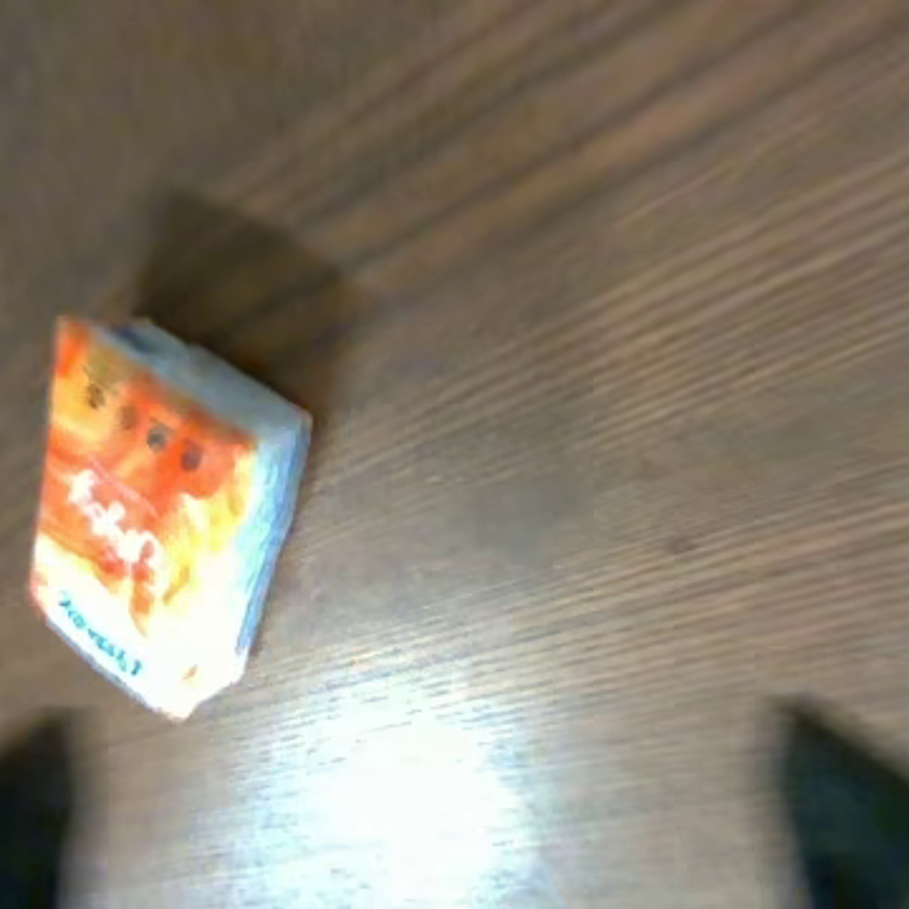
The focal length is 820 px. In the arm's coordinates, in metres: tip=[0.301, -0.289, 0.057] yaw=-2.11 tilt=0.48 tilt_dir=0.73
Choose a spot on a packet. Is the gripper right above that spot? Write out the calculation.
Packet: pixel (175, 450)
Going straight down, the gripper lands at: (590, 538)
Offset right in the picture: about -0.071 m
Offset up in the picture: about 0.014 m
Picture right, in the arm's axes = (cos(yaw), sin(yaw)) = (cos(-2.11), sin(-2.11)) = (-0.513, -0.858)
Picture up, in the arm's axes = (-sin(yaw), cos(yaw)) = (0.858, -0.513)
Move = offset right * picture right + offset up * picture up = -0.071 * (-0.513, -0.858) + 0.014 * (0.858, -0.513) = (0.048, 0.054) m
Target = tip + move = (0.301, -0.289) + (0.048, 0.054) = (0.349, -0.235) m
Distance to move = sqrt(0.048^2 + 0.054^2) = 0.072 m
Lined up (within 0.02 m)? 0.072 >= 0.02, so no
